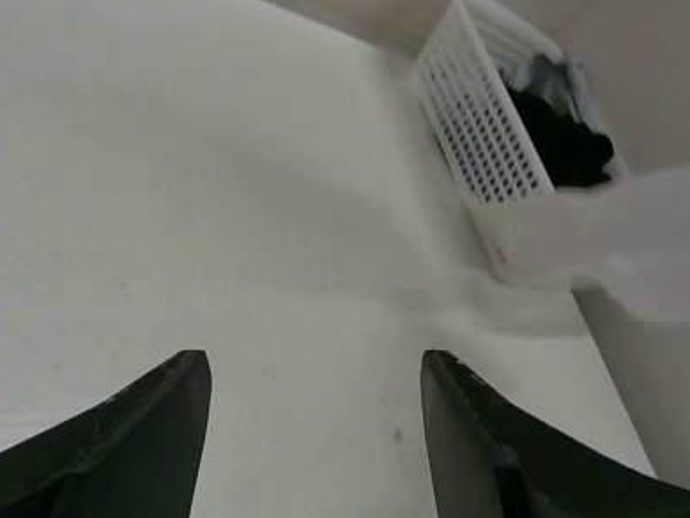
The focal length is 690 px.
What's the depth of the surface at (260, 76) in this frame?
[1] 0.372 m [2] 0.597 m
[2]

Please report the distance between the lens and the surface at (149, 103).
[1] 1.515 m [2] 0.489 m [3] 0.861 m
[2]

Looking at this photo, what's the depth of the surface at (15, 515)?
[1] 0.064 m [2] 0.024 m [3] 0.040 m [4] 0.015 m
[1]

Of the surface at (291, 213) and the surface at (575, 158), which sits deeper in the scene?
[1] the surface at (291, 213) [2] the surface at (575, 158)
[2]

Check: the surface at (283, 220) nearer than 0.24 m to camera?
[1] Yes [2] No
[2]

How far does the camera sit from the surface at (68, 22)?
[1] 0.802 m [2] 0.475 m
[2]

Distance between the surface at (283, 220) and the surface at (149, 103) please
[1] 0.346 m [2] 0.571 m [3] 0.127 m [4] 0.210 m
[3]

